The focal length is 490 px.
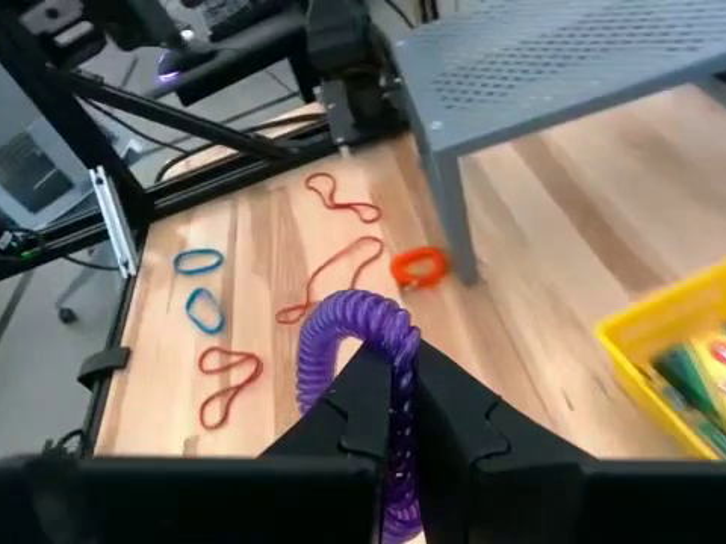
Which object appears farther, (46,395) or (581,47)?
(46,395)

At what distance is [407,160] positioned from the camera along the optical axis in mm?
623

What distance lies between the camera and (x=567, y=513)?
0.039 m

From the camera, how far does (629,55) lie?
1.162 feet

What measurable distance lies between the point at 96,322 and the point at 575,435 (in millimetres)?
2080

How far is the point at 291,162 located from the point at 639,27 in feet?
1.445

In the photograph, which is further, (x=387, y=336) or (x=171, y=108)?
(x=171, y=108)

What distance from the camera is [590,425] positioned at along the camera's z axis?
0.341m

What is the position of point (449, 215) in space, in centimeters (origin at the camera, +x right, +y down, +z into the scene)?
(6.8, -4.5, 39.2)

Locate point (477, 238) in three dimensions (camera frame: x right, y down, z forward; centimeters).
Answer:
(11.3, -3.4, 49.4)

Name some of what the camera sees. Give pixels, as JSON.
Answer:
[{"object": "purple coiled band", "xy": [351, 328]}]

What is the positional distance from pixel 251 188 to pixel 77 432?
1.236 feet

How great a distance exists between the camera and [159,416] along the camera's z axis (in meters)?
0.460

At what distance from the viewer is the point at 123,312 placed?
1.932ft

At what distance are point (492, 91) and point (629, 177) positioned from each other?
0.201 metres

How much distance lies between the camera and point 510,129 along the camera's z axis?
34.3cm

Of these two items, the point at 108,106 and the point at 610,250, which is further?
the point at 108,106

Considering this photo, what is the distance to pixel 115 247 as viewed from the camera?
0.638 metres
